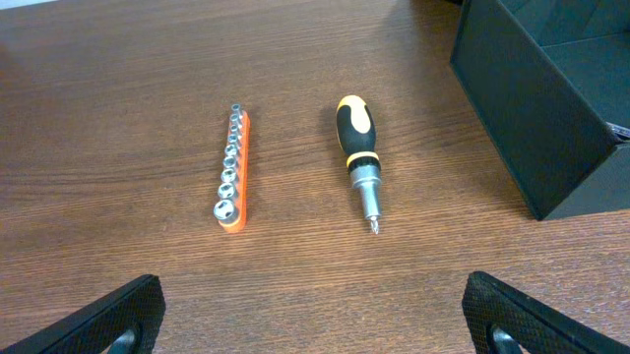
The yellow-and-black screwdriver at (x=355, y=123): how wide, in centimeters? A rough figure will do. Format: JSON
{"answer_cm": 2}

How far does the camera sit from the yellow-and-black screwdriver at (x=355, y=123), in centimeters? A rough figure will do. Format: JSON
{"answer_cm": 25}

